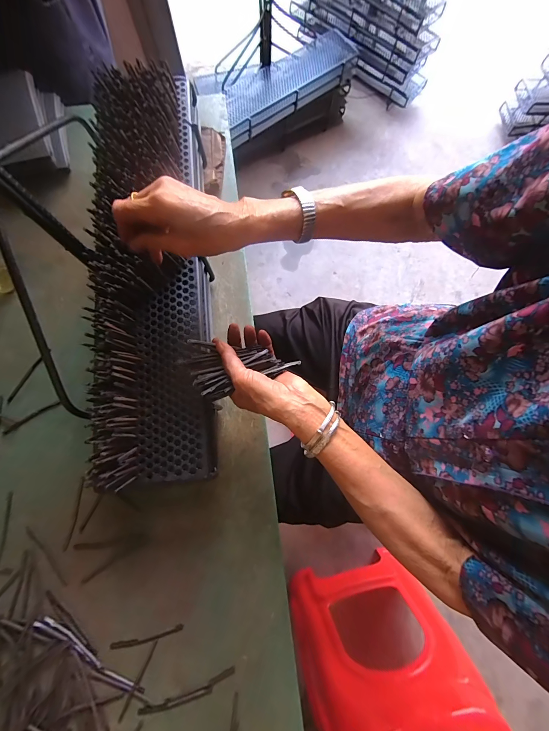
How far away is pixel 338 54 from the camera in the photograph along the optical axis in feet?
4.00

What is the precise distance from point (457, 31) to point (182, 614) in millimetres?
2101

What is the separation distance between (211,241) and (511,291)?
0.910 feet

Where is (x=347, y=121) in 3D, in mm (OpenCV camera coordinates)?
(357, -1190, 1390)

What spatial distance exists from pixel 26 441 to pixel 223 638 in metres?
0.40

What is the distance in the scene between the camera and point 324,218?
332 millimetres

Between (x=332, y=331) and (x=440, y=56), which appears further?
(x=440, y=56)

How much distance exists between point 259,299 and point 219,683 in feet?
3.41

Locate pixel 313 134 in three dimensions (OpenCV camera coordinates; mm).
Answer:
(185, -1112, 1369)

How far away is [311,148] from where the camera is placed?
1.35 m

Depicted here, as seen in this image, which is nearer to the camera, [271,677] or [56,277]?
[271,677]

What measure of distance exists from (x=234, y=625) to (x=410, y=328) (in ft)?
1.59

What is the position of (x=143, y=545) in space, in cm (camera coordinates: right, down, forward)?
(-18.6, 25.6, 40.5)

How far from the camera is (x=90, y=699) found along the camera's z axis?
36.2 cm

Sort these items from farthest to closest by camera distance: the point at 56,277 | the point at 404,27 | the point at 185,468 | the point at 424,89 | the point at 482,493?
the point at 424,89 > the point at 404,27 > the point at 56,277 > the point at 185,468 > the point at 482,493

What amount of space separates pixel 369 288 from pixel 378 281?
49 millimetres

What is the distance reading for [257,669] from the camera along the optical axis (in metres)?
0.39

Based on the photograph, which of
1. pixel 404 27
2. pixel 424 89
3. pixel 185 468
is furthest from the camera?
pixel 424 89

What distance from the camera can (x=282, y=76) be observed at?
3.747ft

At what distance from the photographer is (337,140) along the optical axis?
1423 millimetres

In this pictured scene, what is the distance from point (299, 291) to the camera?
1.17m

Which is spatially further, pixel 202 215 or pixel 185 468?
pixel 185 468

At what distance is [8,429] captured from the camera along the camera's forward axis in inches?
16.90
